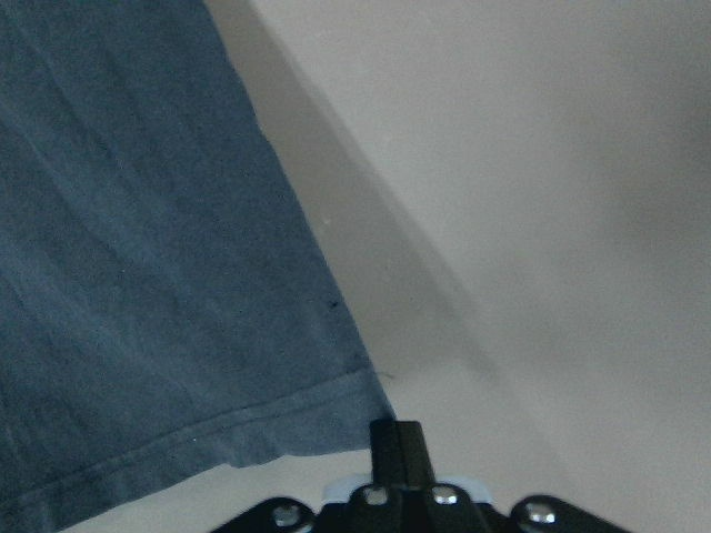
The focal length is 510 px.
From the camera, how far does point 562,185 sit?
0.660ft

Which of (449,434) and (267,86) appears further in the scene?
(267,86)

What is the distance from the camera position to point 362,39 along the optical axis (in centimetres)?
21.5

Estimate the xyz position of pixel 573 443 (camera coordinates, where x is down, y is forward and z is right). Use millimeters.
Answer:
(66, 189, 80)

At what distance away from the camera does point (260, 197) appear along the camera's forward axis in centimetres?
19.6

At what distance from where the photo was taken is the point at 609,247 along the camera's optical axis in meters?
0.197

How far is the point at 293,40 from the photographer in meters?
0.218

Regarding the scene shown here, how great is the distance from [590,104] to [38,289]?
228 millimetres

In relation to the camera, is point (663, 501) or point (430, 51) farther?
point (430, 51)

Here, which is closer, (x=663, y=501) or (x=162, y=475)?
(x=663, y=501)

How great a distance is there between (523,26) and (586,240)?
3.60 inches

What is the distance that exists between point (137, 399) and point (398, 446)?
0.121 m

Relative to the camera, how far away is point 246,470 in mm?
202

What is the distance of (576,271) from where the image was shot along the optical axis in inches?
7.75

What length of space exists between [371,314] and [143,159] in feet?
0.345

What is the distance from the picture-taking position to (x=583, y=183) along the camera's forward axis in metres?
0.201

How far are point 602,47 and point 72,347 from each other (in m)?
0.243

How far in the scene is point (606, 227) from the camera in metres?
0.198

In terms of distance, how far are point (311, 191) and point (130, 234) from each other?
0.234 ft

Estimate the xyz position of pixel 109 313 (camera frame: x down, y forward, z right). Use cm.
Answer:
(1.9, 19.6, -9.5)

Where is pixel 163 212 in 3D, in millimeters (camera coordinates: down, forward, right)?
(-20, 194, -73)
